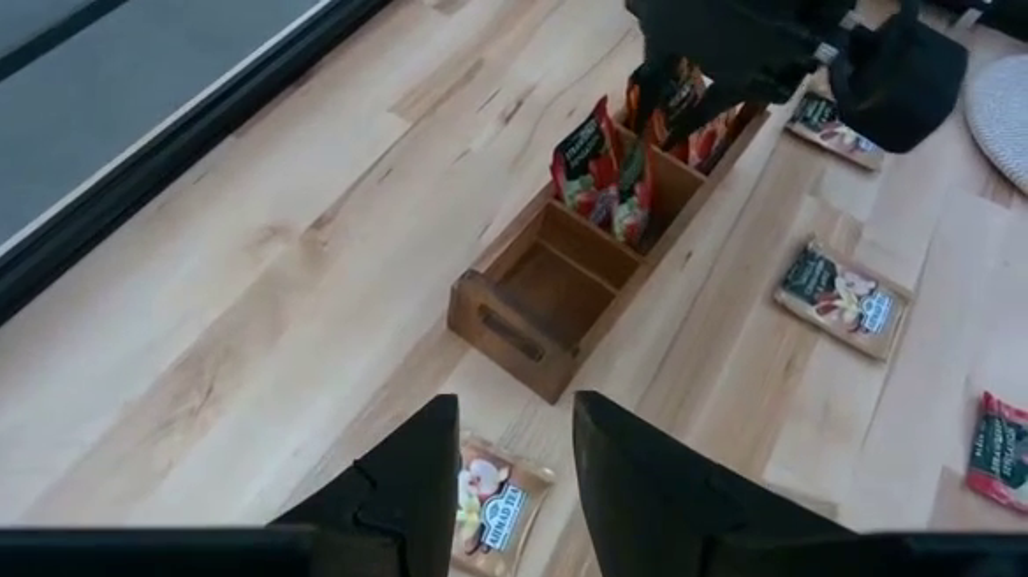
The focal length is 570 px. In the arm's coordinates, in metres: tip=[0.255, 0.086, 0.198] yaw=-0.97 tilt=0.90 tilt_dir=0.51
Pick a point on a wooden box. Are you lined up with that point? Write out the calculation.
Wooden box: pixel (544, 291)
Spot straight below the gripper: (449, 575)
Offset right in the image ≈ 0.054 m
Offset up in the image ≈ 0.158 m
Image right, in the arm's axes = (cos(yaw), sin(yaw)) = (cos(-0.97), sin(-0.97)) = (0.565, -0.825)
Image up, in the arm's axes = (-sin(yaw), cos(yaw)) = (0.825, 0.565)
Move = offset right × image right + offset up × image up = 0.054 × (0.565, -0.825) + 0.158 × (0.825, 0.565) = (0.161, 0.045) m
New position = tip + move = (0.255, 0.086) + (0.161, 0.045) = (0.416, 0.131) m
Distance to move = √(0.161² + 0.045²) = 0.167 m
Lined up (within 0.02 m)? 0.167 ≥ 0.02, so no
